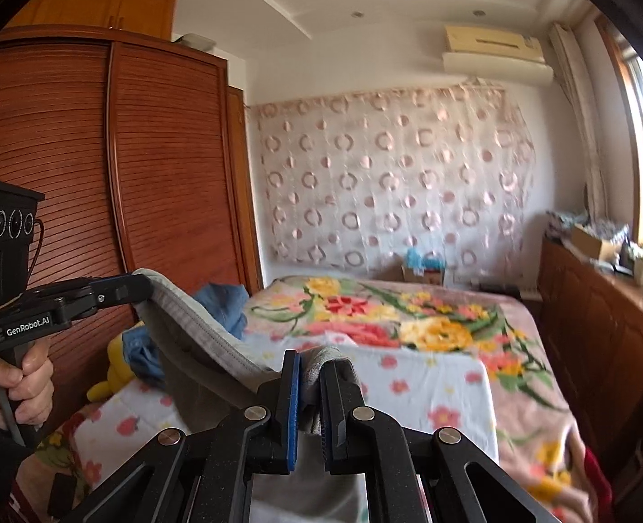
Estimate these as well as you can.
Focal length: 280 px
the wooden wardrobe at pixel [151, 183] depth: 0.94 m
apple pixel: apple not found
